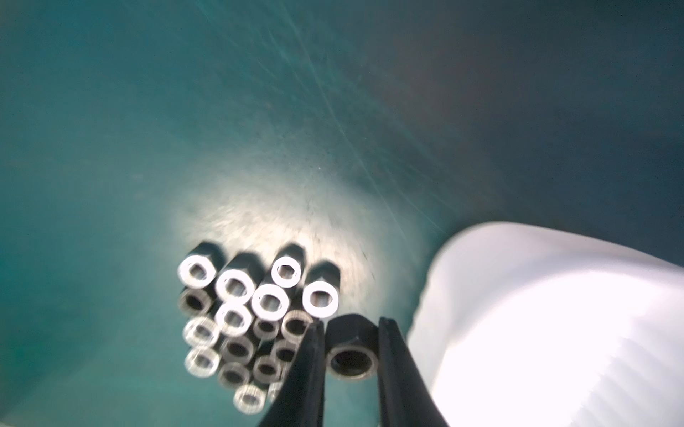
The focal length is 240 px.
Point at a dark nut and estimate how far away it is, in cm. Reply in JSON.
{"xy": [352, 331], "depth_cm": 8.3}
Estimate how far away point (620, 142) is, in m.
0.138
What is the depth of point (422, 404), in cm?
6.2
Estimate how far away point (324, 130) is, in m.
0.140
